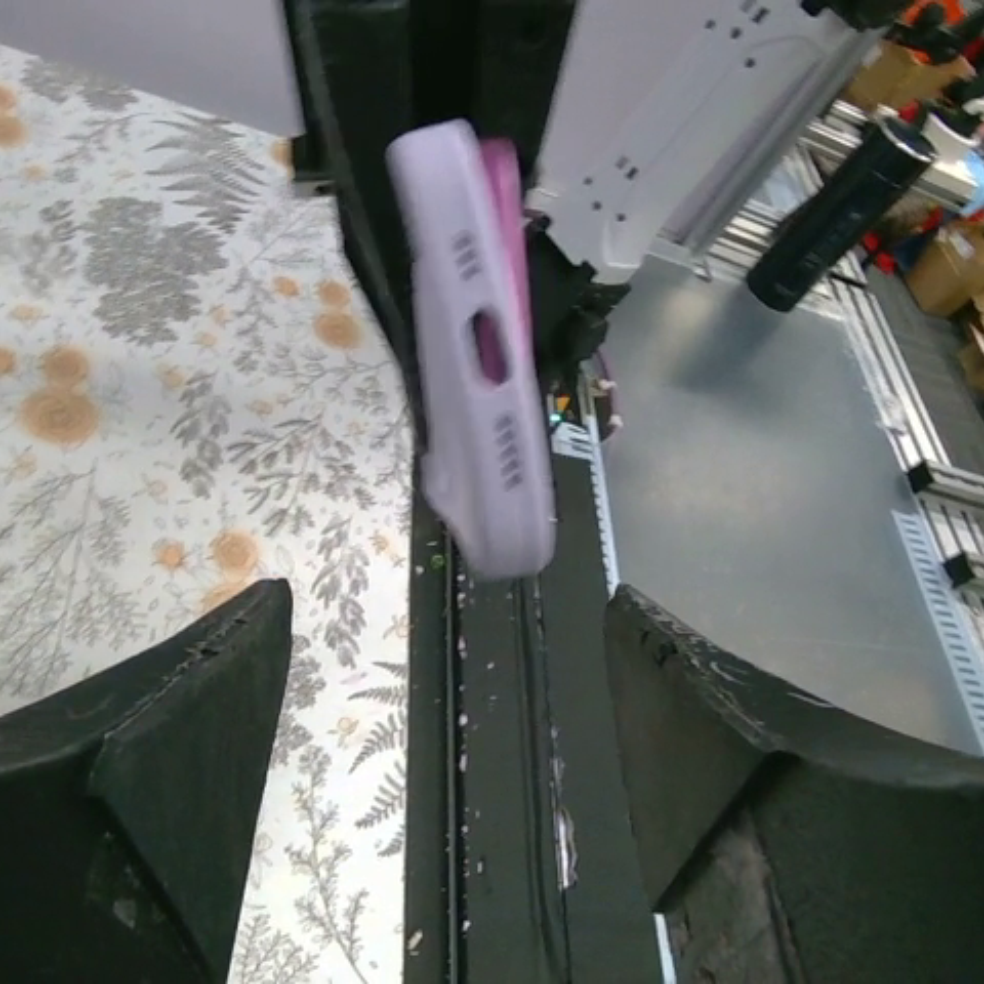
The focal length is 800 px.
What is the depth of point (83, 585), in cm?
45.0
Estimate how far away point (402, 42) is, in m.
0.172
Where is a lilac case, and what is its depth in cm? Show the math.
Pixel: (488, 460)
Opposite edges: (447, 124), (498, 576)
Apparent size = sqrt((498 - 447)^2 + (576 - 124)^2) = 455 px
Physical size ≈ 7.2 cm
Depth = focal length * physical size / apparent size = 800 * 7.2 / 455 = 12.7 cm
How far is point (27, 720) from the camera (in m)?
0.083
